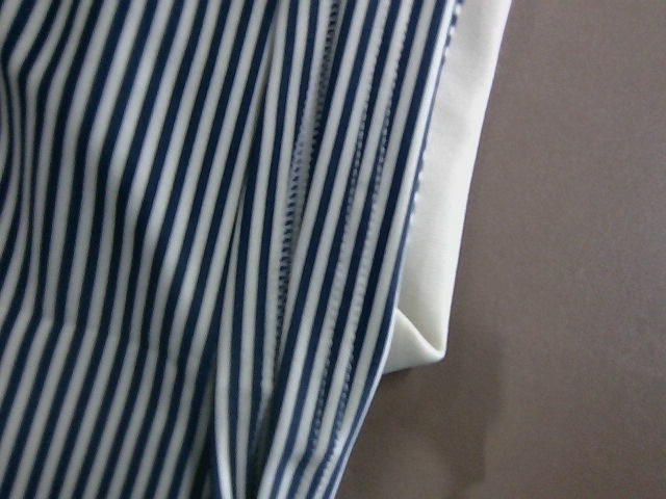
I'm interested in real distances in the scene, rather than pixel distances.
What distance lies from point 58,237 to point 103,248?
12 millimetres

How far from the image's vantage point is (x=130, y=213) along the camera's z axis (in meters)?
0.132

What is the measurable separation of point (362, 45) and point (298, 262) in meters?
0.066

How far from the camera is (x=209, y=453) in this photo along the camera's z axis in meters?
0.137

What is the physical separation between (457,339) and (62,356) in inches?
4.74

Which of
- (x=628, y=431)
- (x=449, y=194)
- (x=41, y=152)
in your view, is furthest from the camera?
(x=628, y=431)

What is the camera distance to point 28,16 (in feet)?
0.417

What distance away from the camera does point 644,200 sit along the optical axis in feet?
0.576

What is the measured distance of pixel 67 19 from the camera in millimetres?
128

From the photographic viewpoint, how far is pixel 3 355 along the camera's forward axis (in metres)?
0.130

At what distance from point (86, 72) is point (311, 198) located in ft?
0.223

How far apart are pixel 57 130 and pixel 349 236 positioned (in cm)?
8.3

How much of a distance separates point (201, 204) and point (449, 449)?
11.4 cm

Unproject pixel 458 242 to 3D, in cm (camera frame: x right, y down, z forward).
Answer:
(4.0, -0.2, 15.7)

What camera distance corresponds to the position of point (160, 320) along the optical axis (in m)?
0.134

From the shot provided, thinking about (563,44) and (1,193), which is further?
(563,44)

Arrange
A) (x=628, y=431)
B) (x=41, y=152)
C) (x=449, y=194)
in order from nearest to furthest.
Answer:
(x=41, y=152)
(x=449, y=194)
(x=628, y=431)

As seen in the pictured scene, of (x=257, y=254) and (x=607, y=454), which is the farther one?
(x=607, y=454)

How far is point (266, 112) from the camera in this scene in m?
0.139

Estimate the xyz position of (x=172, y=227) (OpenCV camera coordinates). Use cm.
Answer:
(-4.5, -0.6, 13.4)

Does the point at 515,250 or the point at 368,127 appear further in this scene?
the point at 515,250

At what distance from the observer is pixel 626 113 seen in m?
0.173

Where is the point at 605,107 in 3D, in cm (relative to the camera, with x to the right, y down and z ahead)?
(9.7, -5.0, 17.2)
